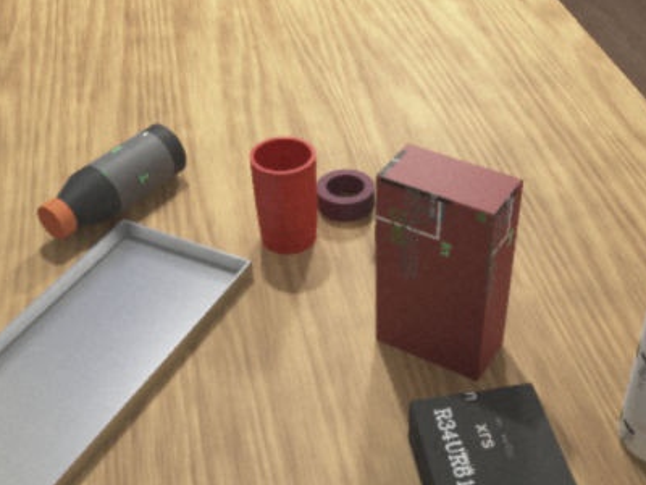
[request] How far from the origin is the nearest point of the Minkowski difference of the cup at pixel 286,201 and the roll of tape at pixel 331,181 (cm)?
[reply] 1.5
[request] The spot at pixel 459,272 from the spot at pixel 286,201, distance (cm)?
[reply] 17.5
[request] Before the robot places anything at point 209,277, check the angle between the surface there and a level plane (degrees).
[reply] 0
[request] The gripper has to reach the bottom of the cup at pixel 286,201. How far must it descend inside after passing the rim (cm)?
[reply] 7.4
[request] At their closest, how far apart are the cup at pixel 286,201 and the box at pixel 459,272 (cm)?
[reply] 9.6
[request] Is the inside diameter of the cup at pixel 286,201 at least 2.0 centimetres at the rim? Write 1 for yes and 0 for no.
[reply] 1
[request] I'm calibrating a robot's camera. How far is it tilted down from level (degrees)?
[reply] 39
